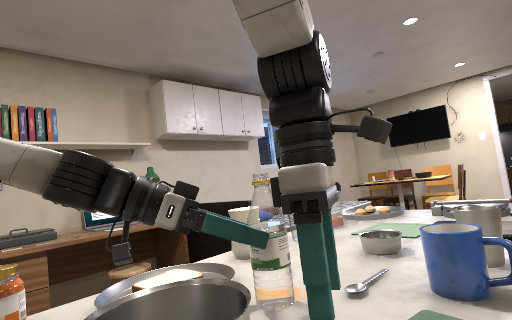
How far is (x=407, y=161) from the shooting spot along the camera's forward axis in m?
5.02

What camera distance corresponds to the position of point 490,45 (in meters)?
3.23

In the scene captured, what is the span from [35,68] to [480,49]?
4.42 m

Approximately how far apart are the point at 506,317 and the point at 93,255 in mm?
2597

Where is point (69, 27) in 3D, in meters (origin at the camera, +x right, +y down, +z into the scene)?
(-1.273, -0.904, 1.989)

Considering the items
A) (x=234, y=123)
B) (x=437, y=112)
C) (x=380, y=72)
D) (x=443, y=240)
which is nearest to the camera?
(x=443, y=240)

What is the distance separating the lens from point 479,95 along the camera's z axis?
4.29 meters

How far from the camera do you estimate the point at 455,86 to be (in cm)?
449.6

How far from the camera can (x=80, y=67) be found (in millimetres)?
2475

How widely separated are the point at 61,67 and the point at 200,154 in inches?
57.12

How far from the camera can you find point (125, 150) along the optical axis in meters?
2.64

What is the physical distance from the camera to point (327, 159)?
316mm

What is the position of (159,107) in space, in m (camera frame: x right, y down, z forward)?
(-0.899, -0.489, 2.717)

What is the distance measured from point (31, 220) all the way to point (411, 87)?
5.04 meters

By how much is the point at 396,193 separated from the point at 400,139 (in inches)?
38.01

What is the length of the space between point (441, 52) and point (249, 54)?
221.6 cm

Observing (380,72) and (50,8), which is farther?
(380,72)

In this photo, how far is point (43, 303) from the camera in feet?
5.40

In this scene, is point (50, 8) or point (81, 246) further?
point (81, 246)

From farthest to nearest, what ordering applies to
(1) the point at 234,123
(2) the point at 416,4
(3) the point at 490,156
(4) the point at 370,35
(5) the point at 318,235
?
(3) the point at 490,156 > (1) the point at 234,123 > (4) the point at 370,35 > (2) the point at 416,4 > (5) the point at 318,235

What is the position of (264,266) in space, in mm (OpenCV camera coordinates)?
(13, 163, 447)

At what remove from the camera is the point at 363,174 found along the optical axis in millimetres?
5588
